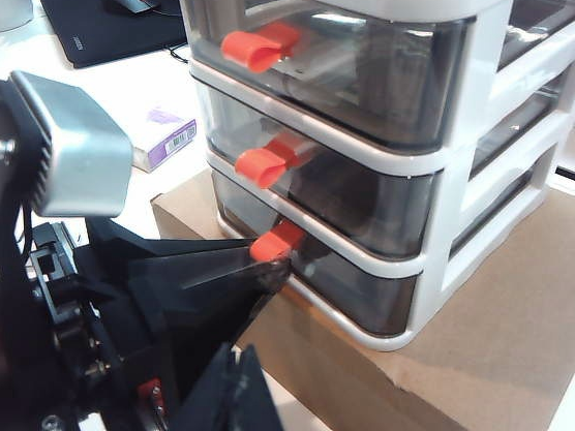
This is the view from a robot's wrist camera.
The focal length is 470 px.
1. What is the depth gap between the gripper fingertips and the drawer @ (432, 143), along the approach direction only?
0.07 m
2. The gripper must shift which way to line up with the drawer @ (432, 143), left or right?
Right
